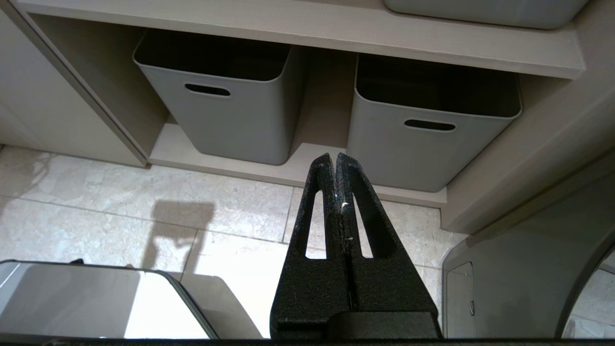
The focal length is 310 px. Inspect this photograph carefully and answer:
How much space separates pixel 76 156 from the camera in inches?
31.89

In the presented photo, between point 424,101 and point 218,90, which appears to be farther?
point 424,101

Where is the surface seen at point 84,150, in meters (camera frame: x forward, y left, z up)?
(0.752, 0.550, 0.053)

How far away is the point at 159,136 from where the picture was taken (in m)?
0.797

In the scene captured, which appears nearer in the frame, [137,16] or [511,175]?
[137,16]

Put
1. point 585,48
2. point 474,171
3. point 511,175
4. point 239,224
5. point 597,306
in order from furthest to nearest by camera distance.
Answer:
point 239,224 > point 474,171 > point 511,175 > point 585,48 > point 597,306

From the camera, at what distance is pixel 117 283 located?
42.6 cm

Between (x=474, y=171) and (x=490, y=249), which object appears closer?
(x=490, y=249)

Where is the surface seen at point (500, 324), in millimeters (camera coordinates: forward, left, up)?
(445, -268, -217)

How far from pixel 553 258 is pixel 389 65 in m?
0.582

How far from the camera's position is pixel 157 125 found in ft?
2.570

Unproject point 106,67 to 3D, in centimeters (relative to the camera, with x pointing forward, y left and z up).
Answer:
(58.8, 38.7, 19.8)

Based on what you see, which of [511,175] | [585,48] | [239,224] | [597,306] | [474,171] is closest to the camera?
[597,306]

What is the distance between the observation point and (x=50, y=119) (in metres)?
0.647

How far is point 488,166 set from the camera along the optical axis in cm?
55.7

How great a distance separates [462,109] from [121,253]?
0.811m

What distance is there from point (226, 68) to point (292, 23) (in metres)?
0.463

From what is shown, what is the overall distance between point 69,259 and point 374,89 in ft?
2.704

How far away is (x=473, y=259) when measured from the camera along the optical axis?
55.6 centimetres

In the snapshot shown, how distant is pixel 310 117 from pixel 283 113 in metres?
0.238

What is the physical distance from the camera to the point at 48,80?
1.731 ft

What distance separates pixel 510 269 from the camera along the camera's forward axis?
0.448 meters

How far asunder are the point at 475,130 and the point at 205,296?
0.610 m
